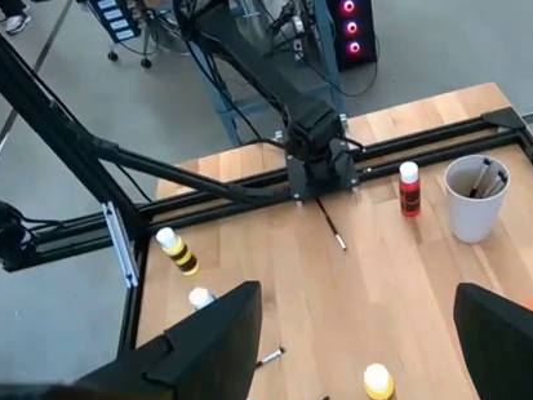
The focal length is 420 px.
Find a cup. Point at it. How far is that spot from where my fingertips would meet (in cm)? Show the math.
Where the fingertips would meet: pixel (363, 300), depth ≈ 10.9 cm
Cup: pixel (472, 212), depth ≈ 58.1 cm
Forward = object depth − fingertip depth = 58.1 − 10.9 = 47.2 cm
Right of the fingertips ≈ 19.7 cm
Down from the fingertips ≈ -4.2 cm
Straight-line distance = √(forward² + right² + down²) = √(47.2² + 19.7² + (-4.2)²) = 51.3 cm
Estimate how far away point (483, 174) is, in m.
0.60
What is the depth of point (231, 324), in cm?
8.0
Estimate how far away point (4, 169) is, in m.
2.58
